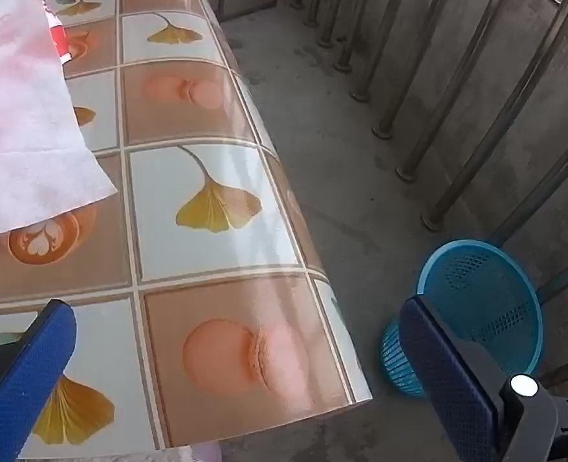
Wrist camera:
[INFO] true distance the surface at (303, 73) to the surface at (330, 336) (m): 1.091
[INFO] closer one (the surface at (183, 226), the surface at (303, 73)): surface at (183, 226)
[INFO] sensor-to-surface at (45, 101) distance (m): 0.214
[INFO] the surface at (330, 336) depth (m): 0.211
